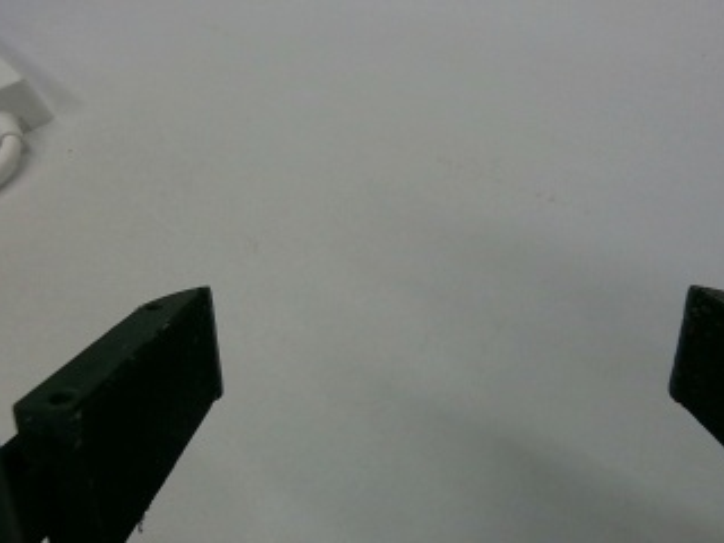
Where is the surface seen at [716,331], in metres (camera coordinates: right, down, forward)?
(0.060, 0.010, 0.078)

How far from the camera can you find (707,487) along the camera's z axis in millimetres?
117

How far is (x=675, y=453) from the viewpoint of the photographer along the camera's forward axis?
12.3 cm

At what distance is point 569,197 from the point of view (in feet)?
0.610

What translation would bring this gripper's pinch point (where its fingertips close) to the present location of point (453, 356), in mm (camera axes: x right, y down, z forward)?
(11, 20, 39)

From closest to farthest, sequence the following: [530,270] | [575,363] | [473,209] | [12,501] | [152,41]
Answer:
[12,501] → [575,363] → [530,270] → [473,209] → [152,41]

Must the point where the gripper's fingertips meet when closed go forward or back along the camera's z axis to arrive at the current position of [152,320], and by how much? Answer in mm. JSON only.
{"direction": "back", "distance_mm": 33}

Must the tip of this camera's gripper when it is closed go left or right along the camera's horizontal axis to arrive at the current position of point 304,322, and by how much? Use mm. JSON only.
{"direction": "left", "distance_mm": 36}

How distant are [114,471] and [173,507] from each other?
81 millimetres

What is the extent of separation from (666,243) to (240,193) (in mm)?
167

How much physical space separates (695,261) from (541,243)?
5.2 centimetres

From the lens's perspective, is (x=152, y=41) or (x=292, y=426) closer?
(x=292, y=426)

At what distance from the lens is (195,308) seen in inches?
3.32

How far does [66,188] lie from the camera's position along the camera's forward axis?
0.229 meters

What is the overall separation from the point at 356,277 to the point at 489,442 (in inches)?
2.84

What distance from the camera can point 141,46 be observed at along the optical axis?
0.314m

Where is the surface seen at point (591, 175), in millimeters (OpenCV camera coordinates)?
(93, -39, 192)

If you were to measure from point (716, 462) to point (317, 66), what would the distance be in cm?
25.1

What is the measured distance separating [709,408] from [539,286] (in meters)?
0.084

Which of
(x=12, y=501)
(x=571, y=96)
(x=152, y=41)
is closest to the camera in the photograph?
(x=12, y=501)

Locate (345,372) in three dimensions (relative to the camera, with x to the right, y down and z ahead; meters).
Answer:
(-0.005, 0.031, 0.152)

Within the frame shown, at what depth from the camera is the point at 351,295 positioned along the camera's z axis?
17.0 cm

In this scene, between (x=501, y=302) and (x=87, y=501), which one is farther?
(x=501, y=302)

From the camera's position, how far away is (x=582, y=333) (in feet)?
0.488

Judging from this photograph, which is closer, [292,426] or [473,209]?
[292,426]

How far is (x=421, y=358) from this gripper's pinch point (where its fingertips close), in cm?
4.5

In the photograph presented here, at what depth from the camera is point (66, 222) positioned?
21.4 cm
